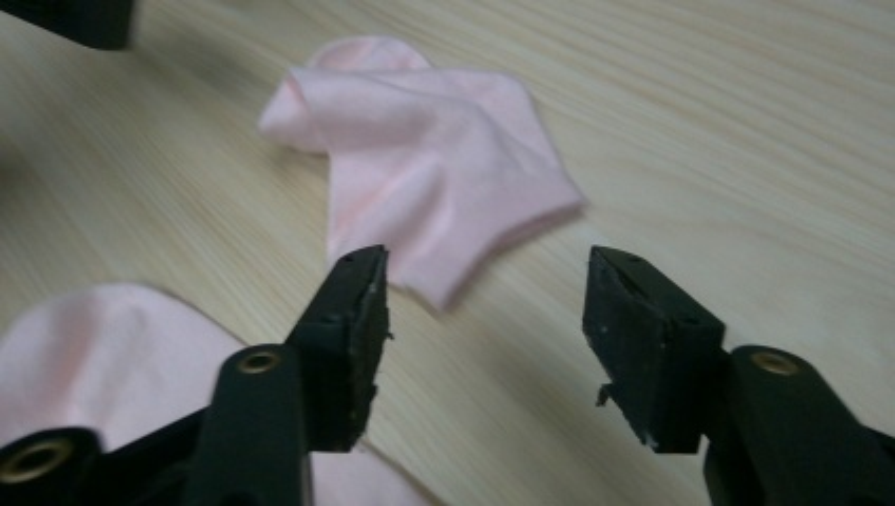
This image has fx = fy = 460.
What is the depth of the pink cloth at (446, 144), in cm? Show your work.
Physical size ≈ 8.2 cm
Edges: (330, 207), (529, 100)
Apparent size = √((529 − 330)² + (207 − 100)²) = 226 px
Depth = focal length × physical size / apparent size = 460 × 8.2 / 226 = 16.7 cm
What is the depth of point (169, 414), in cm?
16.0
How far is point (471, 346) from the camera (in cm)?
14.9
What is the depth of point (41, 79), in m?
0.246
